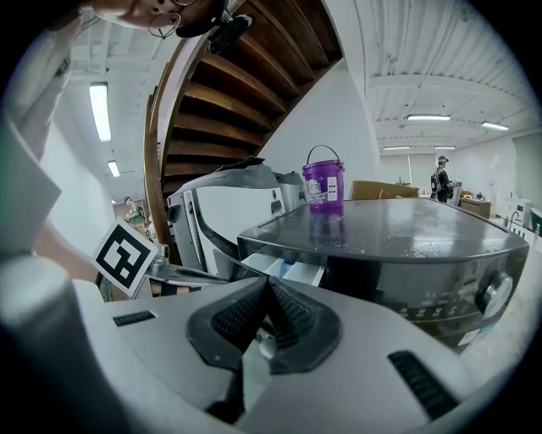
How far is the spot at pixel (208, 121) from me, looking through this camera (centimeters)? 101.8
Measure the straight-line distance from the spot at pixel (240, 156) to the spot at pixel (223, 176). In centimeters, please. 134.9
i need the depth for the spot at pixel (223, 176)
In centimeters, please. 52.3
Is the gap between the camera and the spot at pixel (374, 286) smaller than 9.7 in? yes
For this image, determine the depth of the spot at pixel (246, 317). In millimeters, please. 71
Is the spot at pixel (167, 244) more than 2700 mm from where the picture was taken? no
